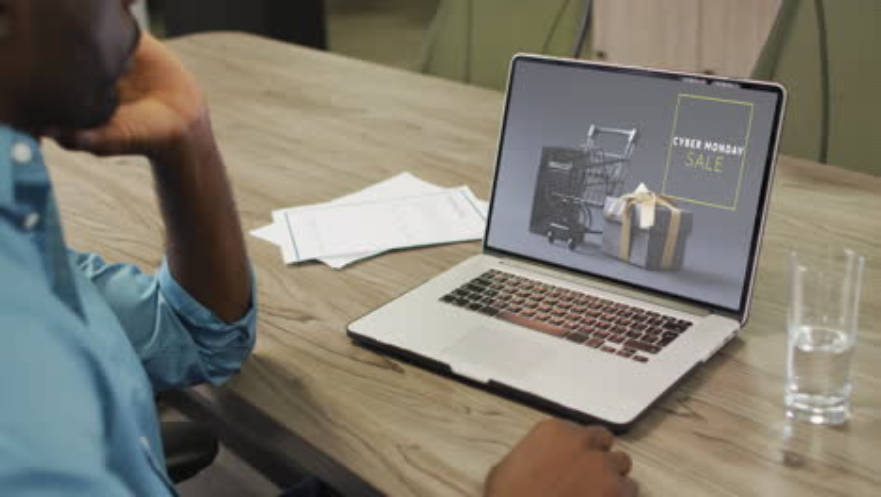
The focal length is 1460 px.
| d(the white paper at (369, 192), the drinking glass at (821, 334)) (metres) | 0.7 |
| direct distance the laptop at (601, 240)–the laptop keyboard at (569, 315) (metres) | 0.1 |
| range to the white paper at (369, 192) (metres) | 1.8 |
